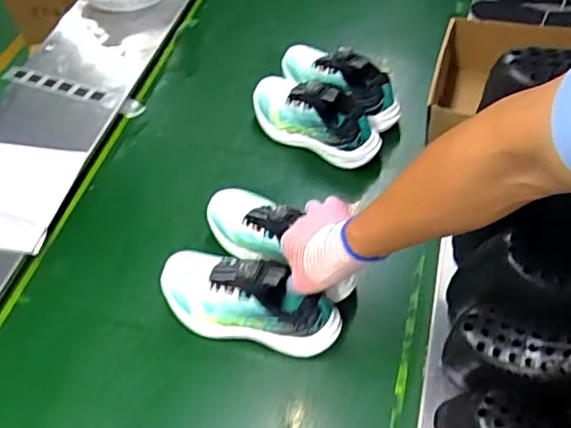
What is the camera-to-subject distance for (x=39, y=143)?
0.94m

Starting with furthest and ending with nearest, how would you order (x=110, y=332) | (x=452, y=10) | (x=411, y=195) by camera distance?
(x=452, y=10) → (x=110, y=332) → (x=411, y=195)

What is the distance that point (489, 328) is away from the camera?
535 millimetres

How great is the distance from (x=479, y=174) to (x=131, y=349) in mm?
507

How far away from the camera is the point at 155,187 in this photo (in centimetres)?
91.4

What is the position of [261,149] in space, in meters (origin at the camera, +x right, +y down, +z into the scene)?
(-0.040, -0.107, 0.952)

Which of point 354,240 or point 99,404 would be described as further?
point 99,404

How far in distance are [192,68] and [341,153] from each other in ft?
1.24

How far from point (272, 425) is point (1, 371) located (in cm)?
35.7

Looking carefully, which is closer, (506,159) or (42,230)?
(506,159)

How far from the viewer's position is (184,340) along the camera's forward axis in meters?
0.74

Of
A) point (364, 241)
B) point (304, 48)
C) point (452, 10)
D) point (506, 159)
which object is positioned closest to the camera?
point (506, 159)

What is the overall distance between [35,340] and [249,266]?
1.029 ft

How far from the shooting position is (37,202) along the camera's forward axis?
0.87 m

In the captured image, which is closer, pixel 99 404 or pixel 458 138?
pixel 458 138

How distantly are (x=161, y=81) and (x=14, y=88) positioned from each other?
26.6 cm

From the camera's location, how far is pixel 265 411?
0.69 metres

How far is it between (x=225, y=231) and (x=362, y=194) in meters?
0.24

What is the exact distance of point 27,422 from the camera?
0.70 m

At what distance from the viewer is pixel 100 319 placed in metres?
0.77

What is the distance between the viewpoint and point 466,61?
87.5cm

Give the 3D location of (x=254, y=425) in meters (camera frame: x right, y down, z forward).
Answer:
(-0.038, 0.254, 0.689)

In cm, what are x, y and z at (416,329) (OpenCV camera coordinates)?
(16.4, 14.4, 71.3)
